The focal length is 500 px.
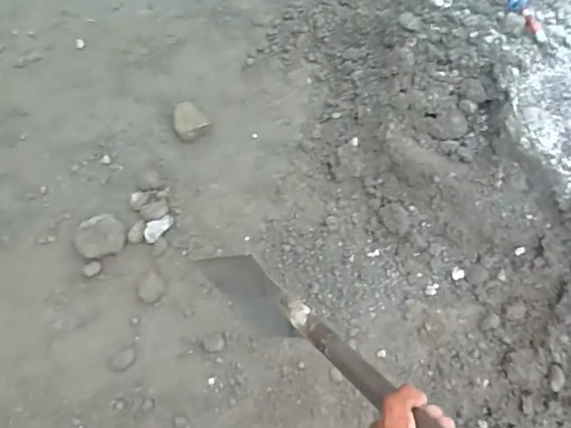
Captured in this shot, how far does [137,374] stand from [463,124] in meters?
1.053

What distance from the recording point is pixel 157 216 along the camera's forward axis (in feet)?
4.711

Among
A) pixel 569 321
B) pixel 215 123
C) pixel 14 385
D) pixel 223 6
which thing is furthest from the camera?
pixel 223 6

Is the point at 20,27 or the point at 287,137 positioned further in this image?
the point at 20,27

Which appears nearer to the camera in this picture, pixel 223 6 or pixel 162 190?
pixel 162 190

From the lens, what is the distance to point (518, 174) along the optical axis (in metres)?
1.220

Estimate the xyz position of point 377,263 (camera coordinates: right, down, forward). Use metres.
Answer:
(0.253, 0.136, 1.343)

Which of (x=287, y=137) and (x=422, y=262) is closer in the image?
(x=422, y=262)

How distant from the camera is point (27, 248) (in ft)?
4.743

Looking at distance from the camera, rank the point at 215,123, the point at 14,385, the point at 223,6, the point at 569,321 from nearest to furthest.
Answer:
the point at 569,321
the point at 14,385
the point at 215,123
the point at 223,6

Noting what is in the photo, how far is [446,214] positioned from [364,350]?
416mm

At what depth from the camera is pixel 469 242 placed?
1.284 meters

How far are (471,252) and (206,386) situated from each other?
0.757m

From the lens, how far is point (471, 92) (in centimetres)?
129.3

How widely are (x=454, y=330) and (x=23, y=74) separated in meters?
1.547

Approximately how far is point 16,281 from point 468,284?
3.883ft

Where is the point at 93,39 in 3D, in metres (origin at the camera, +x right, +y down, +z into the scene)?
(-0.615, -0.573, 1.735)

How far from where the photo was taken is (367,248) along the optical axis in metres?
1.363

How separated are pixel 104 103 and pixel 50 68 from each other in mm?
252

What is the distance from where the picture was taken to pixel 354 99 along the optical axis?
147.8 cm

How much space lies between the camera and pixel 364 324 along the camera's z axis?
1.312 metres

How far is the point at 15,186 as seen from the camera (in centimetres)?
156.9

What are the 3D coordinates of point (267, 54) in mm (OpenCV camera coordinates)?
(-53, -519, 1637)
